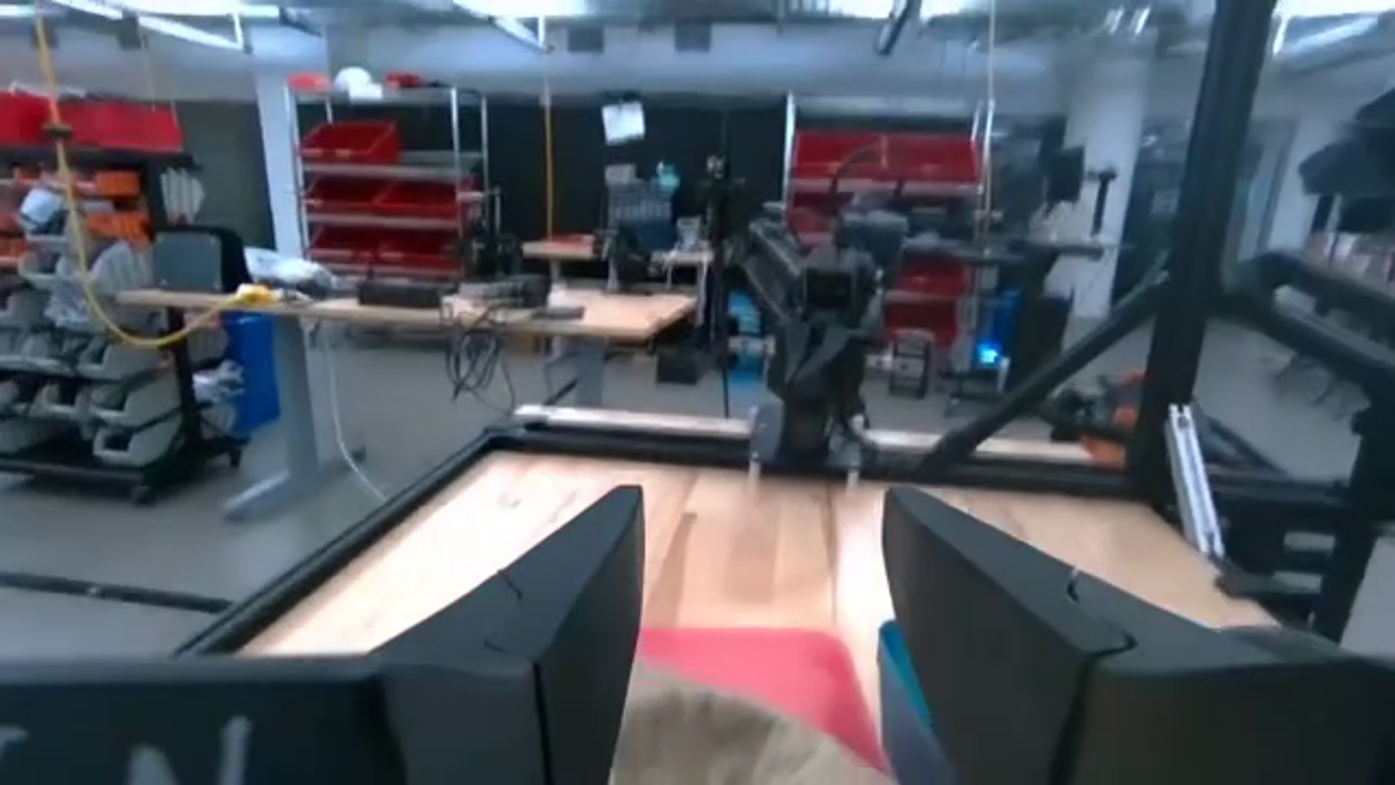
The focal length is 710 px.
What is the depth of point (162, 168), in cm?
299.8
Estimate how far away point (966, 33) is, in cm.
445.8
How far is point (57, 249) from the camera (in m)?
2.880
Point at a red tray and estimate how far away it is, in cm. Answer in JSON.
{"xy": [356, 140], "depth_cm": 541.2}
